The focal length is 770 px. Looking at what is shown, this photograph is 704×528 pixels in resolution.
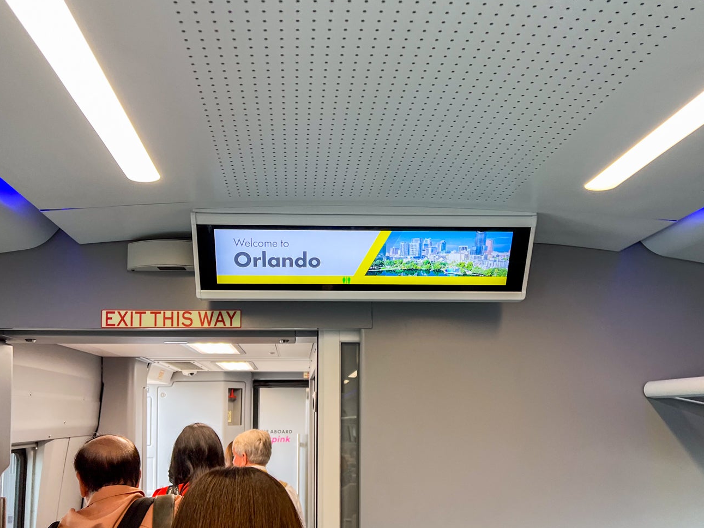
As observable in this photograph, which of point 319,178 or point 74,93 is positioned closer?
point 74,93

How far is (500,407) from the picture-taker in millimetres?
4175

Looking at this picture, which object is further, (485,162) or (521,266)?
(521,266)

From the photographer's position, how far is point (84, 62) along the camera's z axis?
7.06 ft

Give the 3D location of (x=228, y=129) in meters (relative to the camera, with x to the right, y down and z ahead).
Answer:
(-0.42, -0.46, 2.63)

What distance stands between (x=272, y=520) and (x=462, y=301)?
8.64 feet

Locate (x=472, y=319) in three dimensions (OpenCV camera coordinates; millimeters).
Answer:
(671, 308, 4243)

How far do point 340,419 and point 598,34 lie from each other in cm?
276

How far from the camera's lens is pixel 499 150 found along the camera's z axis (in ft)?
9.39

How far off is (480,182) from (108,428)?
19.0ft

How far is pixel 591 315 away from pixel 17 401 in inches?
165

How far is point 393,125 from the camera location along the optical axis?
2606 millimetres

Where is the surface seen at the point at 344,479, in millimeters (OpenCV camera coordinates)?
(-37, 1164, 4149)

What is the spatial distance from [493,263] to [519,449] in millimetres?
1069

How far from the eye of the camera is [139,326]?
4.13 m

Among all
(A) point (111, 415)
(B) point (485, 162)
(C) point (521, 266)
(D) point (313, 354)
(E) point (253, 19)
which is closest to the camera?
(E) point (253, 19)

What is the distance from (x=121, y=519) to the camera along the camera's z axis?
2914mm

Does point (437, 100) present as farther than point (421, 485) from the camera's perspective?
No

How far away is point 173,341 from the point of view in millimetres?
4488

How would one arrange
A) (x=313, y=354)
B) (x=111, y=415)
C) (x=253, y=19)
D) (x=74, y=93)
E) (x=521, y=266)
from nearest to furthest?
1. (x=253, y=19)
2. (x=74, y=93)
3. (x=521, y=266)
4. (x=313, y=354)
5. (x=111, y=415)

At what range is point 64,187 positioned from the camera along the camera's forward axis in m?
3.27

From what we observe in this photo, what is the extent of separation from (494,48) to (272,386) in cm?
873

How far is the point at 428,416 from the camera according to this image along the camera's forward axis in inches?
163
